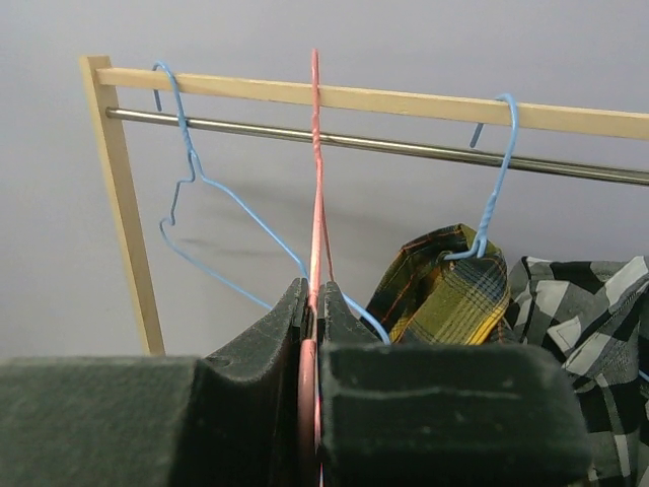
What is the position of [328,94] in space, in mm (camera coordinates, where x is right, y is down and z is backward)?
(-3, -100, -273)

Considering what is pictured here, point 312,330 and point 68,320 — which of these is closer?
point 312,330

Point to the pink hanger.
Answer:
[318,177]

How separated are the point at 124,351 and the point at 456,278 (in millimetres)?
643

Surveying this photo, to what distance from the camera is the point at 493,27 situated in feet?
1.297

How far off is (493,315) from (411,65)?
29.5 centimetres

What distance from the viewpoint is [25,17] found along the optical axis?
45.4 centimetres

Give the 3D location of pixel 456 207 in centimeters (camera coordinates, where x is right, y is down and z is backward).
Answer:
(15.1, -4.0, -48.2)

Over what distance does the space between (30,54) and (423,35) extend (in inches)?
18.00

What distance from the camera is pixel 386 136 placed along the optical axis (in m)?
0.460

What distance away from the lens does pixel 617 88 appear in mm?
396

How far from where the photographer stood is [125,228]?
402 millimetres

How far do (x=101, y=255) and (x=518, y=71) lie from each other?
60.3cm

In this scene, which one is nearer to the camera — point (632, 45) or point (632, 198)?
point (632, 45)

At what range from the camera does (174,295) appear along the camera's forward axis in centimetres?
61.7

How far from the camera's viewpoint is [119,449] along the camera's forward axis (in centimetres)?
2.9

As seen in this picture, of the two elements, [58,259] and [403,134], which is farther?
[58,259]

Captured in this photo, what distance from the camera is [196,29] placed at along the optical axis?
437 mm
